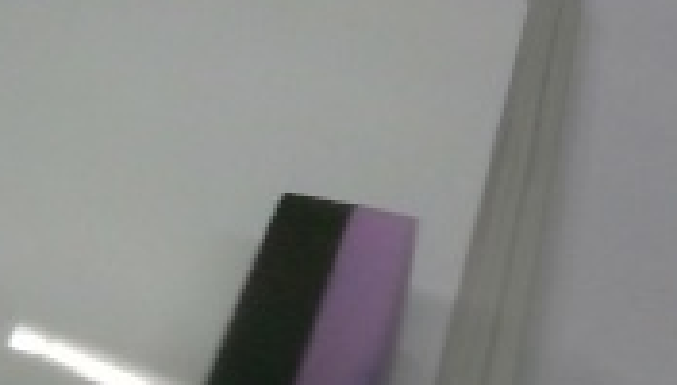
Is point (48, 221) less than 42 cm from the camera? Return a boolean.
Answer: true
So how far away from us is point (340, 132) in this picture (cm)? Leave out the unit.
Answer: 25.6
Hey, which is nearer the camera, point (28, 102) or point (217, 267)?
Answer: point (217, 267)
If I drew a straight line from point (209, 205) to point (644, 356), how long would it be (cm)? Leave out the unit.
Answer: 11.8
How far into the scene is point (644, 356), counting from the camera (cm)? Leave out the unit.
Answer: 22.0
